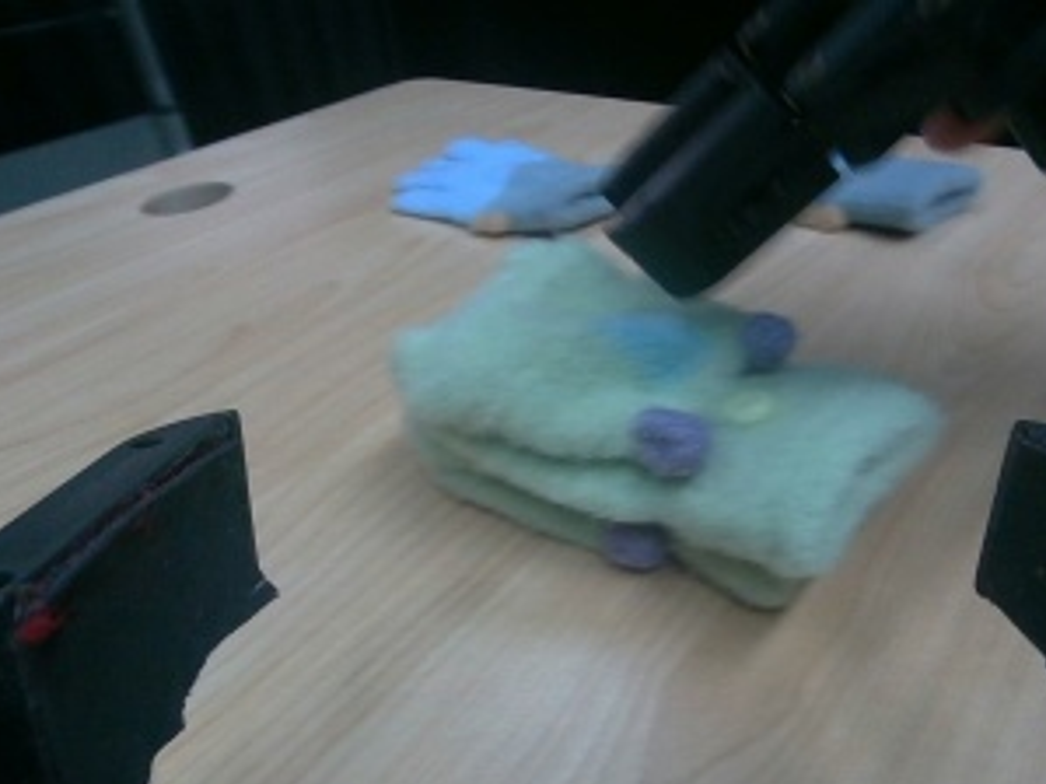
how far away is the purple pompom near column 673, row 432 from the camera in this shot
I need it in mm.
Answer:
Roughly 150 mm from the viewpoint.
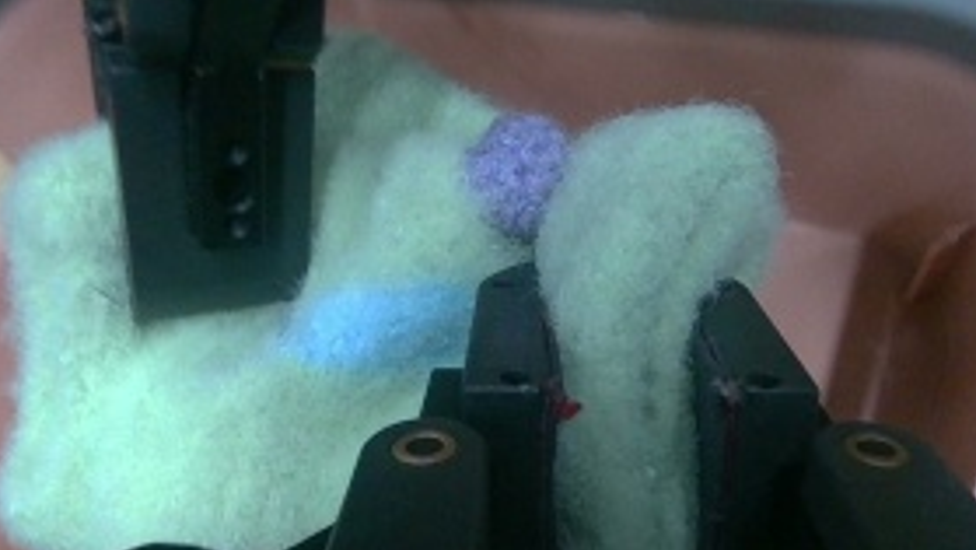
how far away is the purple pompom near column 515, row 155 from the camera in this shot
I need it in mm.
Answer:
Roughly 102 mm from the viewpoint.
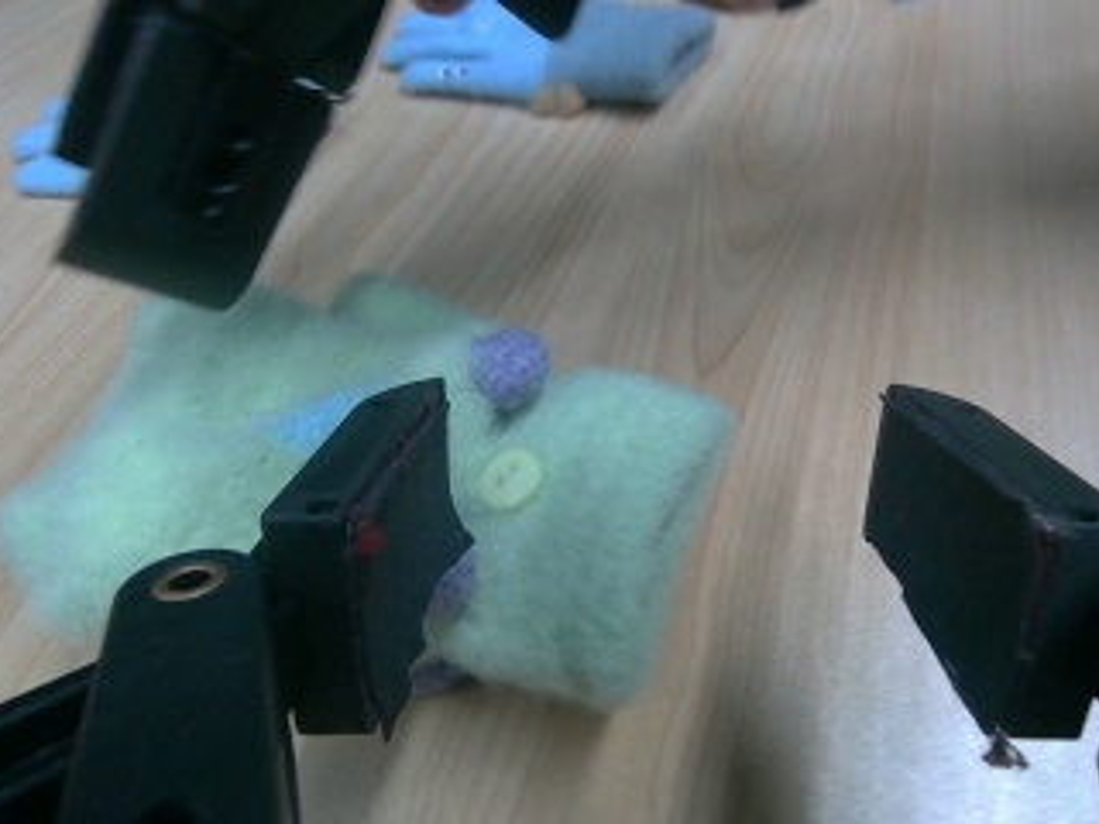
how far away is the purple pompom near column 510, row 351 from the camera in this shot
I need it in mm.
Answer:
Roughly 114 mm from the viewpoint.
